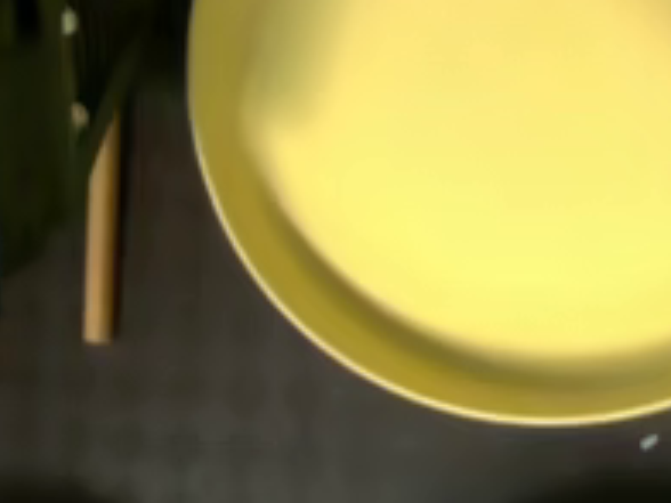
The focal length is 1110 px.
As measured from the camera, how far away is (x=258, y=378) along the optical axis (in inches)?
11.87

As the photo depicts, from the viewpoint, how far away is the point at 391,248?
292mm

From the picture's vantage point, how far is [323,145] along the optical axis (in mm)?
301

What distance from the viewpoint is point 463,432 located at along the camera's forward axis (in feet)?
0.92

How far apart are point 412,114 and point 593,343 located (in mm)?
76

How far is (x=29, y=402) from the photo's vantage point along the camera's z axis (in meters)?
0.33

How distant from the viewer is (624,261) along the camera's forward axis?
0.27 metres

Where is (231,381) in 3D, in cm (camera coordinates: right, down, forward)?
(-2.8, 3.6, 30.4)

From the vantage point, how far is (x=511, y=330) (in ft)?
0.91

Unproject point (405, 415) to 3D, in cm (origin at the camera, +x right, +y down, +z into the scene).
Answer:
(1.8, 4.3, 28.5)

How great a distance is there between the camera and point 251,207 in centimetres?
29.4

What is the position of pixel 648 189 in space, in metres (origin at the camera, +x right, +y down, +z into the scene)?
(0.076, -0.015, 0.270)

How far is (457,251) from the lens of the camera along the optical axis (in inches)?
11.23

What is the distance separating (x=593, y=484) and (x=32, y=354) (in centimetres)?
16.6
